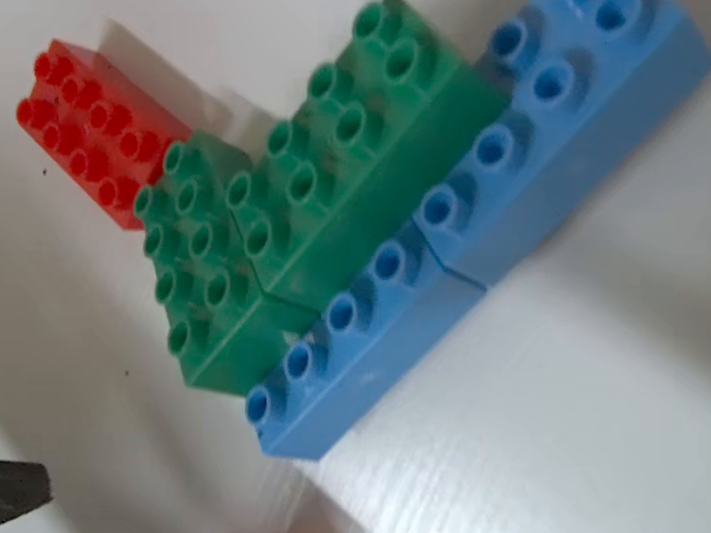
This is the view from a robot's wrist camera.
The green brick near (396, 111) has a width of 3.3 centimeters.
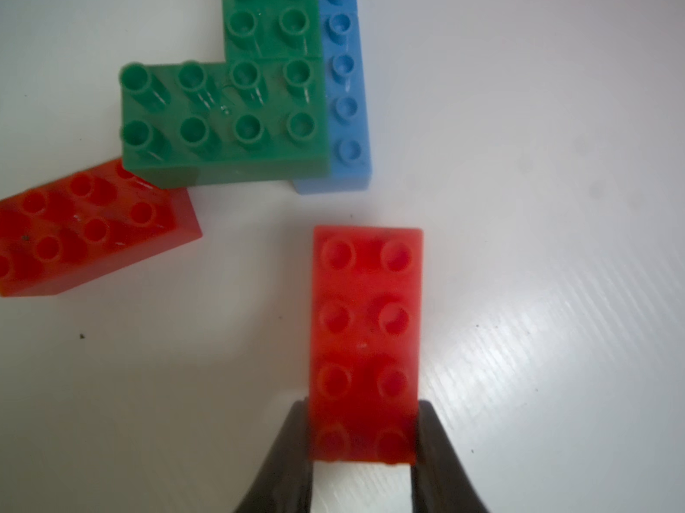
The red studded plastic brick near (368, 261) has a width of 3.1 centimeters.
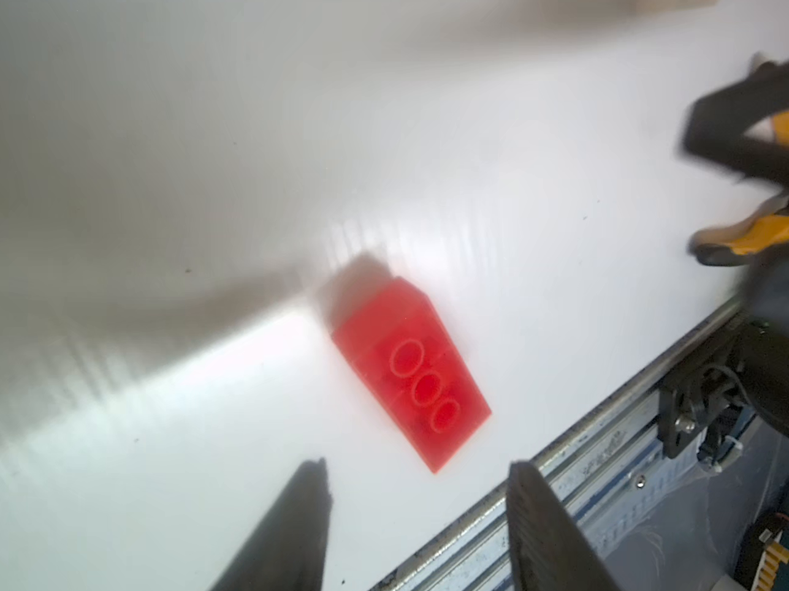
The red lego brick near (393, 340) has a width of 3.0 centimeters.
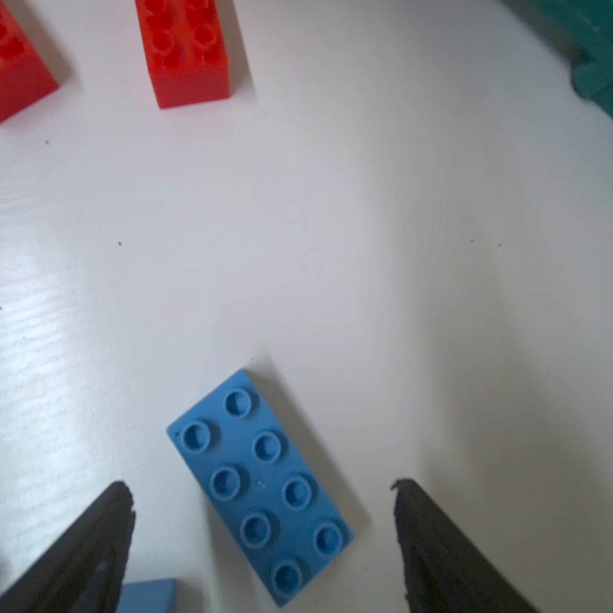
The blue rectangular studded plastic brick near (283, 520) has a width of 3.2 centimeters.
